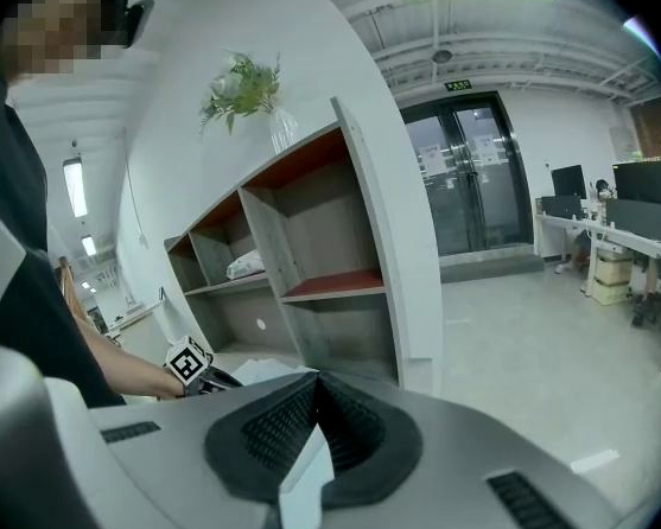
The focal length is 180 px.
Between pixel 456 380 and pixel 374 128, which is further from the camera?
pixel 456 380

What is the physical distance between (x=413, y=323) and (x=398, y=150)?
1.307 ft

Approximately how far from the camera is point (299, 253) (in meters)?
0.49

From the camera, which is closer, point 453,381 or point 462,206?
point 453,381

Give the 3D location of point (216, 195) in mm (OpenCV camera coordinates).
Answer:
(-417, -268, 577)

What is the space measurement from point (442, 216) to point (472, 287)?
3.917ft

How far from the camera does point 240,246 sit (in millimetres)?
595

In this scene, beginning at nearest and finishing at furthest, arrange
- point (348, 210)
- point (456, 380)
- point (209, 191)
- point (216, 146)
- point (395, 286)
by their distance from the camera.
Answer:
point (395, 286), point (348, 210), point (216, 146), point (209, 191), point (456, 380)

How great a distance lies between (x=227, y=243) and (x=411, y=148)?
645mm

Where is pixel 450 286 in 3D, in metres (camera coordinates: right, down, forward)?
(1.729, 0.284, 2.333)

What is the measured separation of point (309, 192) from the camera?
43.3 cm

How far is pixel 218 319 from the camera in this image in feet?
2.65

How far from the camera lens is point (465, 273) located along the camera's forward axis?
2.47 meters

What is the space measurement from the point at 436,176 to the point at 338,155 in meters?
2.89

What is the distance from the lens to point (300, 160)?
1.088 ft

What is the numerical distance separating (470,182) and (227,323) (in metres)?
3.45

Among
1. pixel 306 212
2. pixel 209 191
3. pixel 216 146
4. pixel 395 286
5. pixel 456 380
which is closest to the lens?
pixel 395 286

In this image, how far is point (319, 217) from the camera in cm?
44.2

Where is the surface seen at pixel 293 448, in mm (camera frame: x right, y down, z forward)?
(-18, 98, 65)

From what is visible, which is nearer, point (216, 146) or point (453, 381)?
point (216, 146)

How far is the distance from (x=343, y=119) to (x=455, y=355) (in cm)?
183.9

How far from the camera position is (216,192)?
0.57 metres

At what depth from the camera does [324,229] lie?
447 mm
